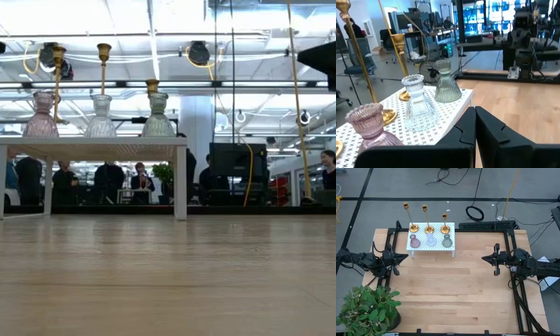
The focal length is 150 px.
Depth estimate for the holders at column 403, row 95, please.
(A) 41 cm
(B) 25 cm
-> (A)
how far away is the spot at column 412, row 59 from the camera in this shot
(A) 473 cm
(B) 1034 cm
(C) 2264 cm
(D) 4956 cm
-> (A)
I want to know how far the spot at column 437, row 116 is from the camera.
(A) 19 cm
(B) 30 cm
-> (B)
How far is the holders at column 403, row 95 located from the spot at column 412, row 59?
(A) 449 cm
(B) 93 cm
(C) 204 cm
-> (A)
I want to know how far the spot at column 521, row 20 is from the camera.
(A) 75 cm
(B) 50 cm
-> (B)
